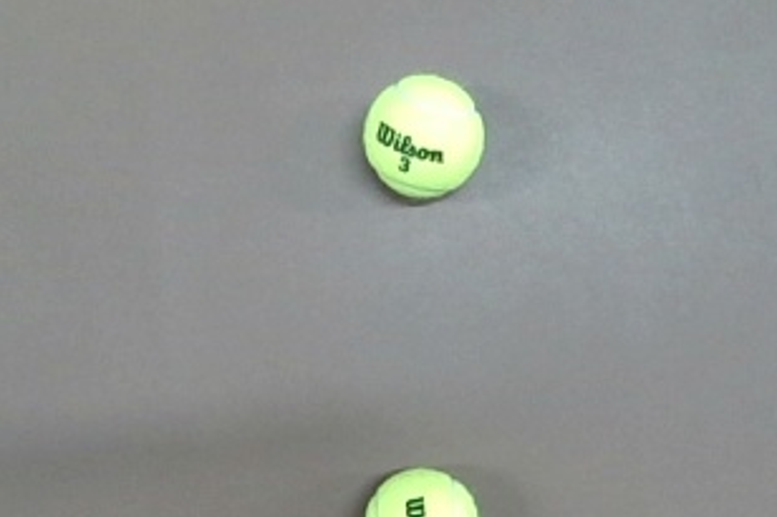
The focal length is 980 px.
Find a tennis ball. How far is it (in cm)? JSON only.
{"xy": [427, 127], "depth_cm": 54.3}
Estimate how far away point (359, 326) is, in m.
0.613
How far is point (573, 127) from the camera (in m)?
0.598
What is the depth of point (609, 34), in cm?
59.1
